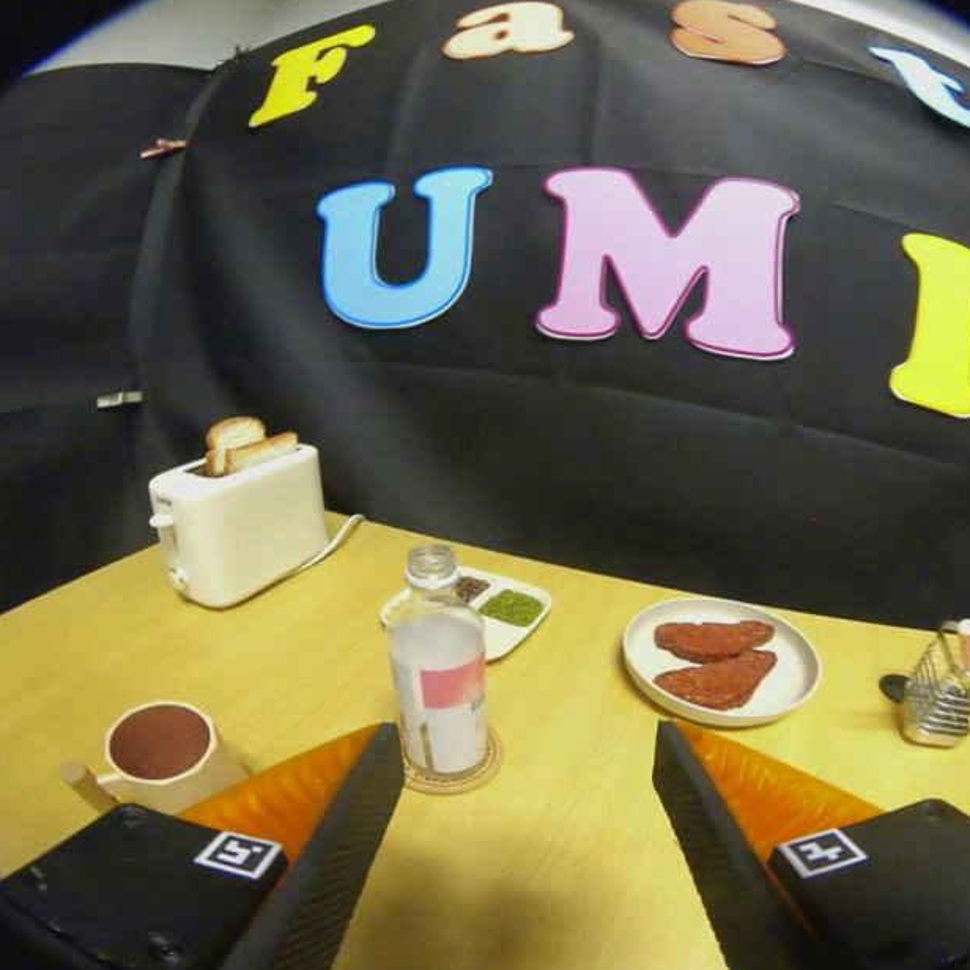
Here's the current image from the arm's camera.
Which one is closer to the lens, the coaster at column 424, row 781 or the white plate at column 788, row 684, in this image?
The coaster.
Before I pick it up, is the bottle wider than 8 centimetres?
No.
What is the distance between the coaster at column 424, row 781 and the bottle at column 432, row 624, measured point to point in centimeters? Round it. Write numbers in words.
Fourteen centimetres.
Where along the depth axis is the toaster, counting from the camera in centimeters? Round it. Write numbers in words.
Fifty centimetres.
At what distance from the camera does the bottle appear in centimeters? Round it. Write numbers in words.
Twenty-six centimetres.
